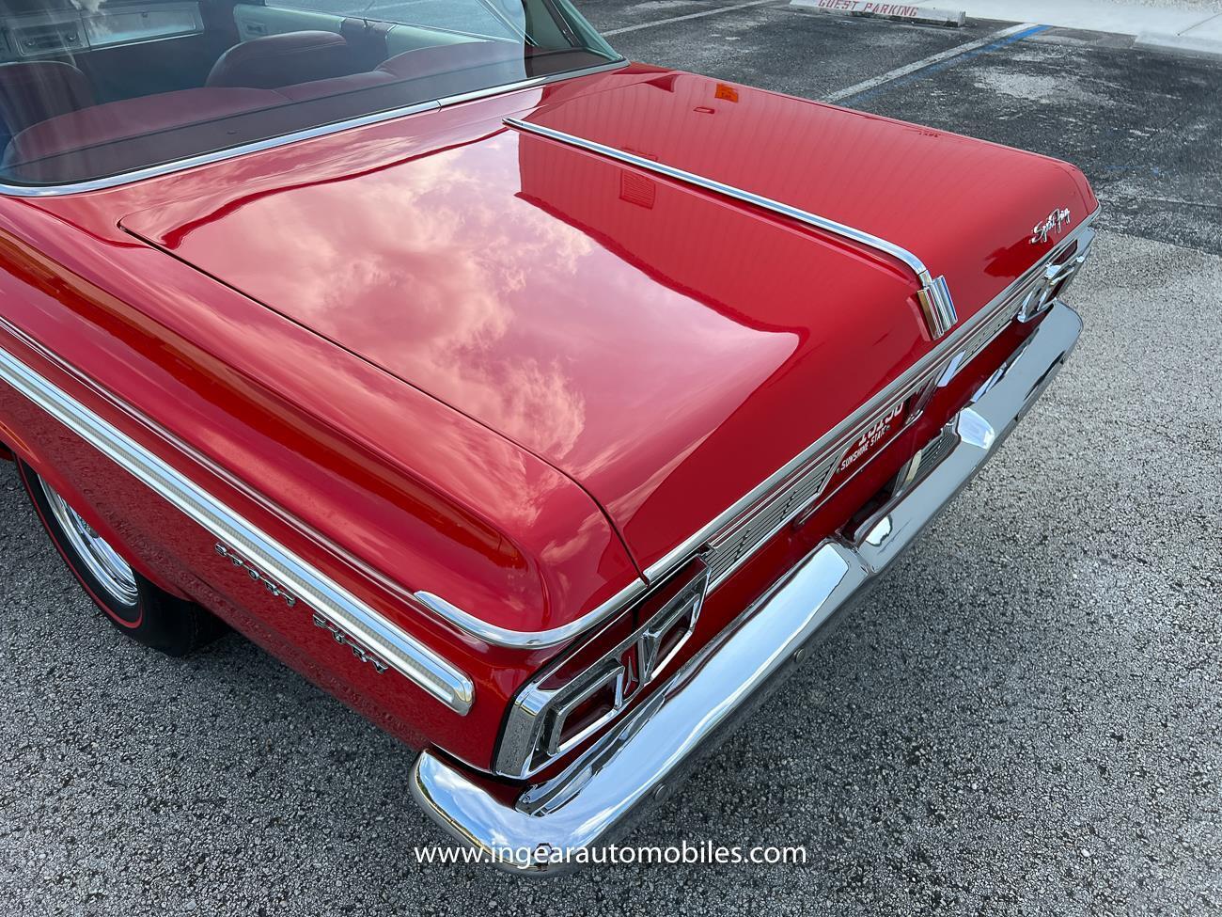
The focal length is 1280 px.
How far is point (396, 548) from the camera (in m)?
1.761
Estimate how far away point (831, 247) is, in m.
2.142
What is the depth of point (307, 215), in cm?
215.2
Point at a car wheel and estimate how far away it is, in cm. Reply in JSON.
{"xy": [120, 578], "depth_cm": 263.8}
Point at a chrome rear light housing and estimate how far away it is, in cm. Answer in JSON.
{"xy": [600, 677], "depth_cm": 180.9}
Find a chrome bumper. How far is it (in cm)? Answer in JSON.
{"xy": [734, 656], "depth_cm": 204.6}
